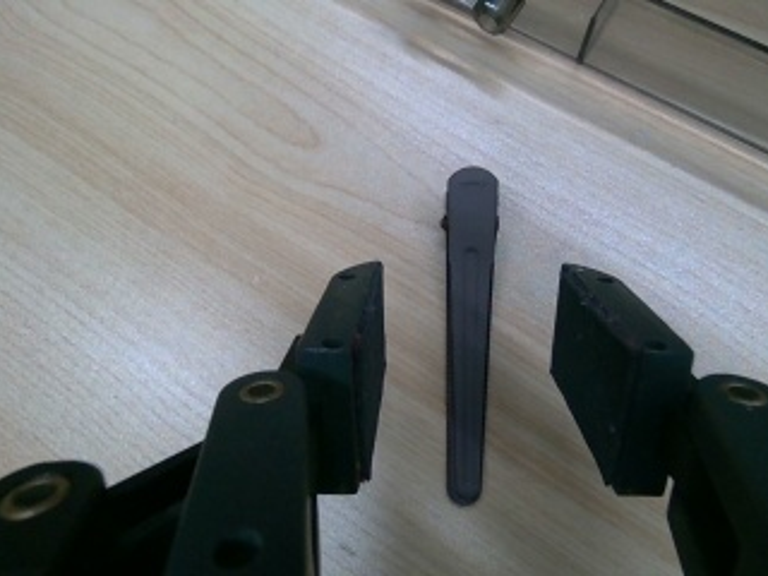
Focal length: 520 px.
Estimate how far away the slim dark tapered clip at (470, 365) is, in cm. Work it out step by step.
Physical size ~ 7.8 cm
Endpoints: (470, 169), (470, 502)
Apparent size = 502 - 169 = 333 px
Distance from the camera = focal length * physical size / apparent size = 520 * 7.8 / 333 = 12.2 cm
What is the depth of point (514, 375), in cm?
12.7
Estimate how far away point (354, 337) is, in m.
0.075
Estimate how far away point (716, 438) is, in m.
0.061
